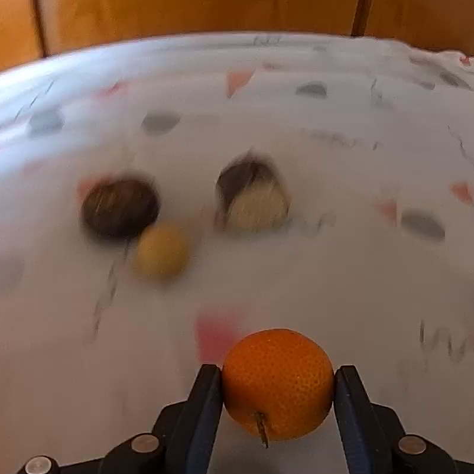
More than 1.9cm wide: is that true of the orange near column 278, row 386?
yes
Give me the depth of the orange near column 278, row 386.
approx. 101mm
